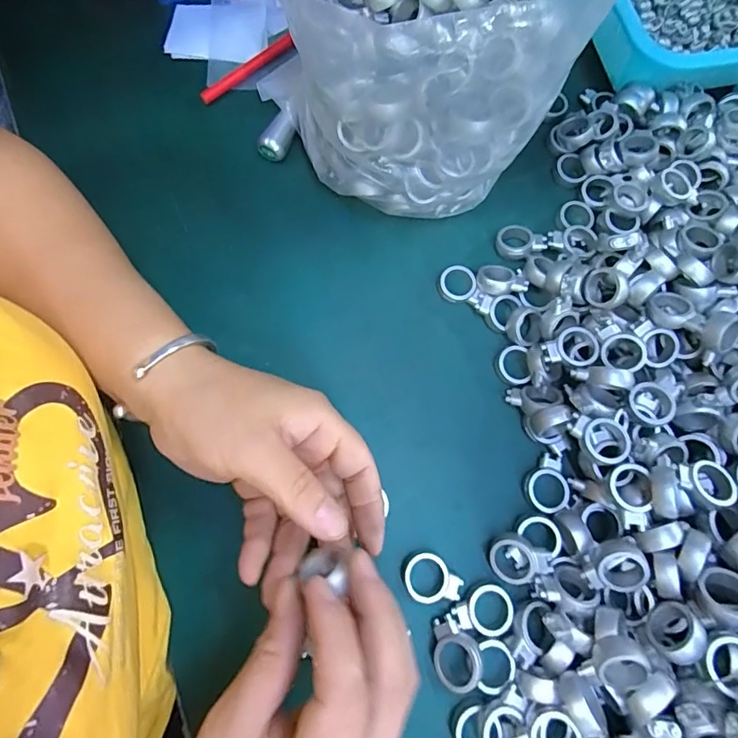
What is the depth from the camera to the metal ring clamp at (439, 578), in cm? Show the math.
Edge pixels: (403, 582), (463, 582)
True span across the view ≈ 3.5 cm
Apparent span = 463 − 403 = 60 px
Focal length ≈ 480 px
Distance from the camera = focal length × true span ÷ apparent span = 480 × 3.5 ÷ 60 = 28.0 cm
